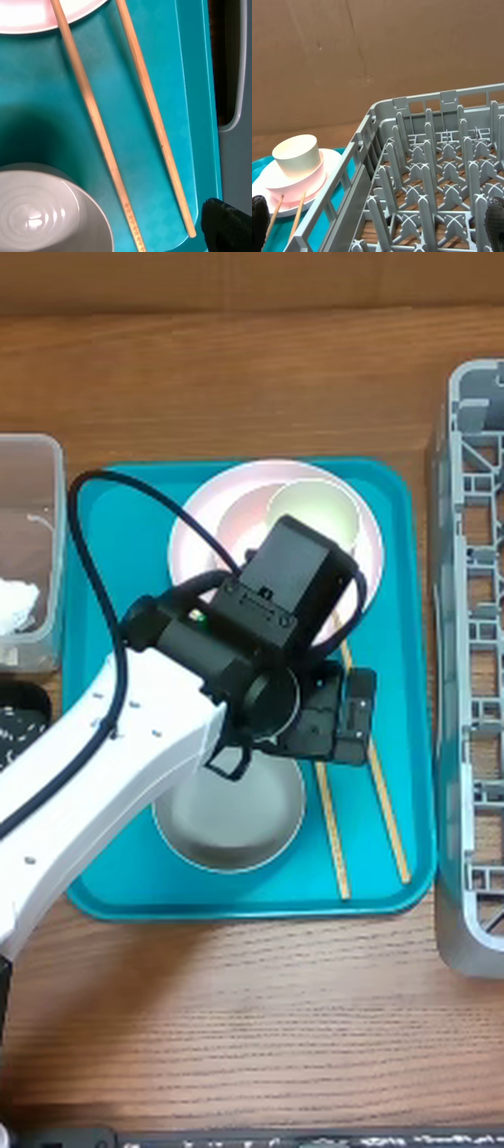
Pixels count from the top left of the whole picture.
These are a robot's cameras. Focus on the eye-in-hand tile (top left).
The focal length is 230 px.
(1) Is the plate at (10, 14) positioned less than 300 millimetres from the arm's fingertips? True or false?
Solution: true
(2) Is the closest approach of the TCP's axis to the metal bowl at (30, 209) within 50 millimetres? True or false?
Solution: false
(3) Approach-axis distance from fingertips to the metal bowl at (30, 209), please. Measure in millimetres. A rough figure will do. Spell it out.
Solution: fifty-seven millimetres
